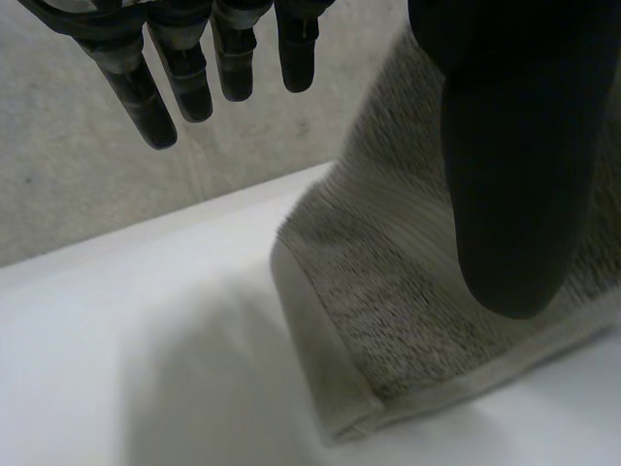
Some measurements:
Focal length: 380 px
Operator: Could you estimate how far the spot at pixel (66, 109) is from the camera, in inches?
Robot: 20 in.
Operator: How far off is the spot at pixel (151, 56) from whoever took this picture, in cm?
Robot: 55 cm.
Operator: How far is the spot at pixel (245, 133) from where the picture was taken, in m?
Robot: 0.64 m.
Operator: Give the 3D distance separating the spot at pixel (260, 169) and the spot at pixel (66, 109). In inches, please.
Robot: 11 in.
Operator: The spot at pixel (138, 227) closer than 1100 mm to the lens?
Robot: Yes.
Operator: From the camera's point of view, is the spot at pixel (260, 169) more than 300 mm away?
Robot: Yes.
